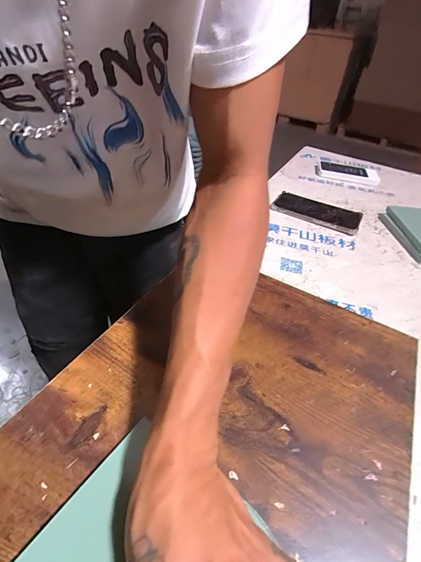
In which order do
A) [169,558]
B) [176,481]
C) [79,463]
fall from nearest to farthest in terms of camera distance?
[169,558] < [176,481] < [79,463]

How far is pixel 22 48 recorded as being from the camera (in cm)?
18.5

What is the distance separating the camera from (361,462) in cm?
26.4

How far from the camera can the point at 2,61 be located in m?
0.19

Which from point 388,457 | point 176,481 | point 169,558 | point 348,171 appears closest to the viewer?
point 169,558

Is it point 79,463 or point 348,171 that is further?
point 348,171

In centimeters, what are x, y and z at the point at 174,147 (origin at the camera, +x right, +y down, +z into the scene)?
(-3.3, -12.1, 27.1)

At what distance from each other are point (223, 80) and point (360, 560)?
0.35 metres

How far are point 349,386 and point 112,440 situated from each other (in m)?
0.24

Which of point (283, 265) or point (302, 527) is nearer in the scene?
point (302, 527)

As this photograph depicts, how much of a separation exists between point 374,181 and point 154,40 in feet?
2.11

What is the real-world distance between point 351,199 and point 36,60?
2.021 feet

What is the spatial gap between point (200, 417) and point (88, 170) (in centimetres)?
27.6

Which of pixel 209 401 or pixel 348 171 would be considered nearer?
pixel 209 401

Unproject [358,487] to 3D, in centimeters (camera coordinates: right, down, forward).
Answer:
(12.3, 17.2, 24.9)

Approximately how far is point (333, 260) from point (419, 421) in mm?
253

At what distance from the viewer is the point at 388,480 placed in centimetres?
25.5

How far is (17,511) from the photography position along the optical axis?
21.7cm

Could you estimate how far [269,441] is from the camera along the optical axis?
0.888 ft

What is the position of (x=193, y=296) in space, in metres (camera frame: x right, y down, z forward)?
(-0.014, 0.012, 0.244)

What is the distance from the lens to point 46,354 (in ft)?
1.94

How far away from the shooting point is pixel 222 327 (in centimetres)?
24.2

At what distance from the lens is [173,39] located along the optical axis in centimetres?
20.3
